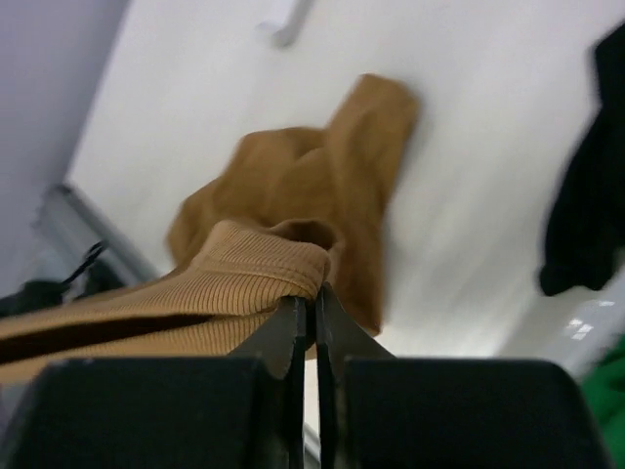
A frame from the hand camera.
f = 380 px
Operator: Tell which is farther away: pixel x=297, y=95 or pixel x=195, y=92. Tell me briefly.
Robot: Farther: pixel x=195, y=92
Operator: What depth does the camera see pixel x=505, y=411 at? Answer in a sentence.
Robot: It's about 1.2 in away.
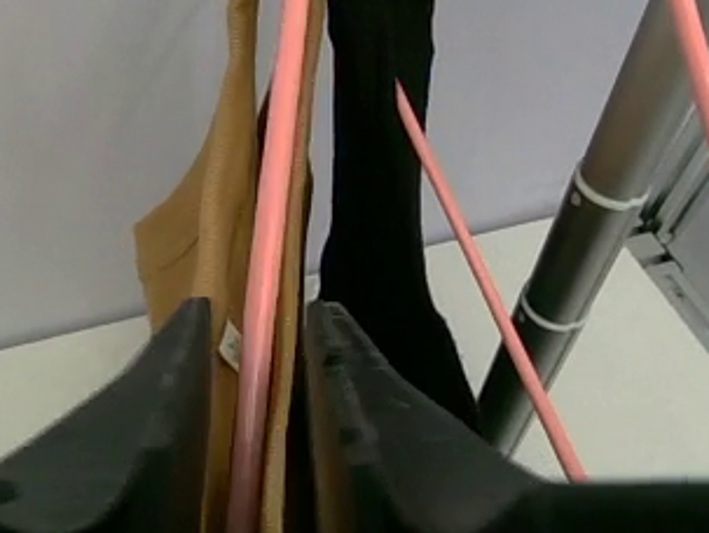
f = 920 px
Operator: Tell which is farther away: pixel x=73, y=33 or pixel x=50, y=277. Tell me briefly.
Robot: Farther: pixel x=50, y=277
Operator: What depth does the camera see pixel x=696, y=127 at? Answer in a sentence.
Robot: It's about 27.1 in away.
